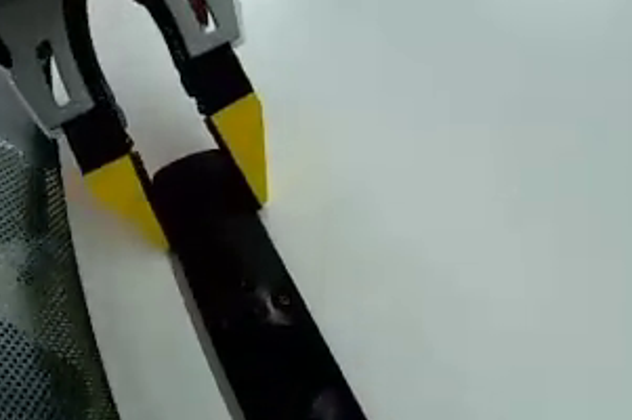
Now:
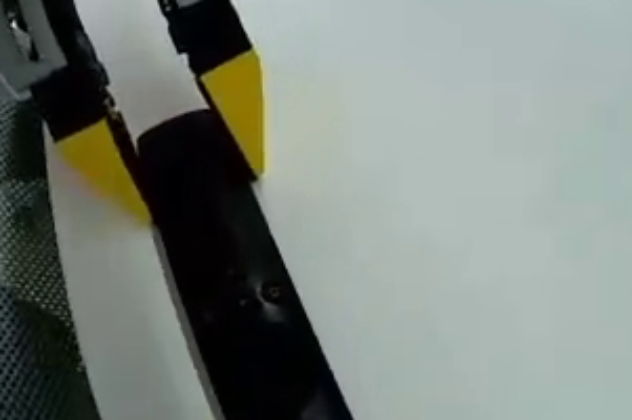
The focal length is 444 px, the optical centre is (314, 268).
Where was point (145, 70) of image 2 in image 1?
[156, 114]
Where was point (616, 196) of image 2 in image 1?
[588, 199]
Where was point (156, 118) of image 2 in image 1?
[168, 158]
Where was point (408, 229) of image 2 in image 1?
[400, 242]
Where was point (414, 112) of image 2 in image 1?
[400, 140]
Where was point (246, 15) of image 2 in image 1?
[246, 63]
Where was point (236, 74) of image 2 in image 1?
[240, 115]
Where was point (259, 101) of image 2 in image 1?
[261, 139]
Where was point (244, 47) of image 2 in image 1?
[247, 90]
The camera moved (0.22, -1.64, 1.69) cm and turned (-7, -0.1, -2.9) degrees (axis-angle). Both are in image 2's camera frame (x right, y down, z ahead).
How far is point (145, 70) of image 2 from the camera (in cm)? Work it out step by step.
Same point in image 1: (156, 114)
Lens distortion: too large to triangulate
Depth by eye ≈ 19.5 cm
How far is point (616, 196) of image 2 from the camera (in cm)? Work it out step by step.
Same point in image 1: (588, 199)
Lens distortion: too large to triangulate
Depth by eye ≈ 15.6 cm
